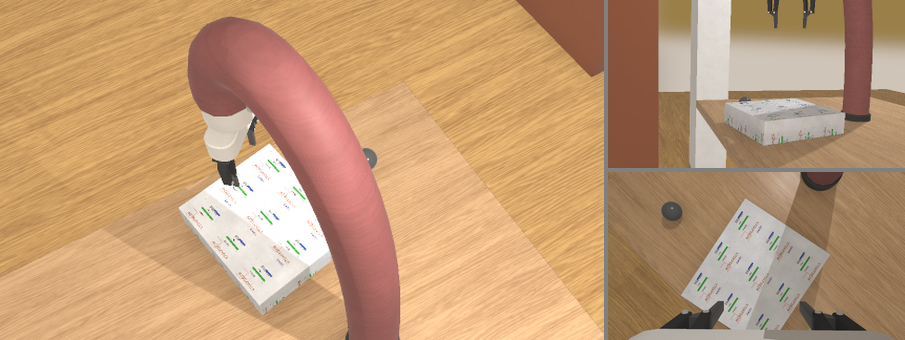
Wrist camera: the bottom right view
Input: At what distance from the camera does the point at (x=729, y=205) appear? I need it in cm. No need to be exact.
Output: 43 cm.
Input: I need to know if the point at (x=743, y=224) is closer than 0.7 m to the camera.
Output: Yes.
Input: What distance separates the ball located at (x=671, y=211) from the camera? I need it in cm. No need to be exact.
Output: 39 cm.
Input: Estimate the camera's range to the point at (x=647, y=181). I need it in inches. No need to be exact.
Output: 17 in.
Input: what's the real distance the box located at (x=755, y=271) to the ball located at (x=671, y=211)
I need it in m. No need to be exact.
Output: 0.22 m.
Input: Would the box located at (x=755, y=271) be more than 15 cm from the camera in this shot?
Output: Yes.
